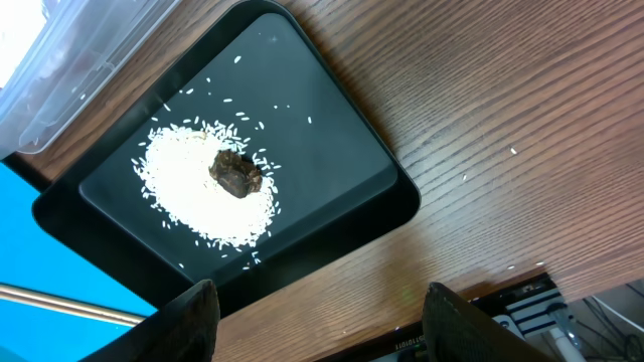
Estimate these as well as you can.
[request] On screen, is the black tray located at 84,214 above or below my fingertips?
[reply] In the photo, the black tray located at 84,214 is above the fingertips.
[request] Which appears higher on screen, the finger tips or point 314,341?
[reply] The finger tips are higher in the image.
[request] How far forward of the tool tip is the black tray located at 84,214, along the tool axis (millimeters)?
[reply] Roughly 183 mm ahead of the tips.
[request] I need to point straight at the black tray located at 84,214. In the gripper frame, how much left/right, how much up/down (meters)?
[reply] Move 0.216 m to the left and 0.081 m down.
